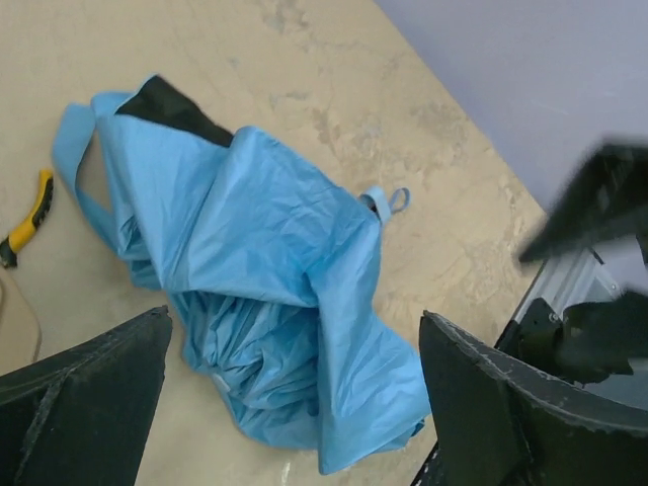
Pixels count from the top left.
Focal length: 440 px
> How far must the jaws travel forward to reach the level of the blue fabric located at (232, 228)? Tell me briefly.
152 mm or so.
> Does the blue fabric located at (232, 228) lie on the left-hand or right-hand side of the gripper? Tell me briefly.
Hmm, left.
